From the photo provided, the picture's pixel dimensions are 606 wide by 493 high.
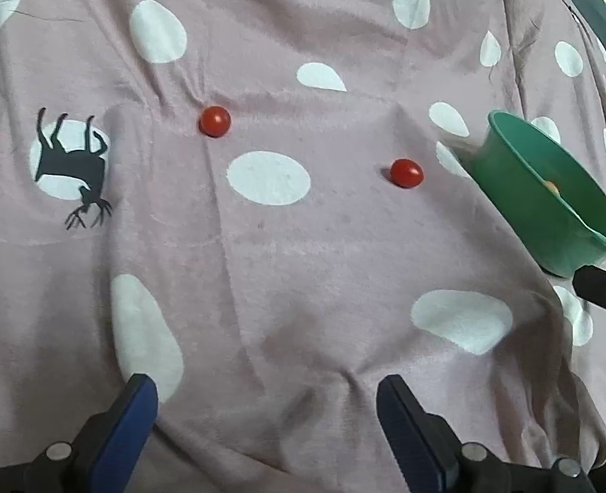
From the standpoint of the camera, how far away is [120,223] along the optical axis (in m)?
0.177

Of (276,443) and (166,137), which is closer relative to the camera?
(276,443)

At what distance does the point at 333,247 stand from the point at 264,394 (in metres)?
0.127

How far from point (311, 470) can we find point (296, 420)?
0.079 feet

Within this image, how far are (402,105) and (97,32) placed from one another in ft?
1.059

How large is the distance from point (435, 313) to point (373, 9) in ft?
1.207

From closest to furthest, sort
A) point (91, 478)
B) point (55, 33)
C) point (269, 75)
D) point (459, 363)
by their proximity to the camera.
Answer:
1. point (91, 478)
2. point (459, 363)
3. point (55, 33)
4. point (269, 75)

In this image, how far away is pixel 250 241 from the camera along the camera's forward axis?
0.232 m

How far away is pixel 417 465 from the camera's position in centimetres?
7.7

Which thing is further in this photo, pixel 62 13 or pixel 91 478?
pixel 62 13

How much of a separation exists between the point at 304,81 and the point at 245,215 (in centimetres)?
21.3

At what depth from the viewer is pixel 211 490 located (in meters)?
0.114

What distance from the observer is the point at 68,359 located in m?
0.148

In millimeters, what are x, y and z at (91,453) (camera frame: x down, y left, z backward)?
(47, 49, -62)

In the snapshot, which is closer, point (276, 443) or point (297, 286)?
point (276, 443)

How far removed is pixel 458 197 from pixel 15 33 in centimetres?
41.3

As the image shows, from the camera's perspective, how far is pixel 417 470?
0.076 m

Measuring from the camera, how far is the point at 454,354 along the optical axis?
0.172 meters

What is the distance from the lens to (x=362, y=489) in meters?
0.132

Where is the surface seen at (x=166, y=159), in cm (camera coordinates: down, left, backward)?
(-7.3, 11.0, -27.1)

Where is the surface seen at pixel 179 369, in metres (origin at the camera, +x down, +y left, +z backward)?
(0.057, 0.057, -0.151)

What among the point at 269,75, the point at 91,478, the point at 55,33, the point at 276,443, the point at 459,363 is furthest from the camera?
the point at 269,75

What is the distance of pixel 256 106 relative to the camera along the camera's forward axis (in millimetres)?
325
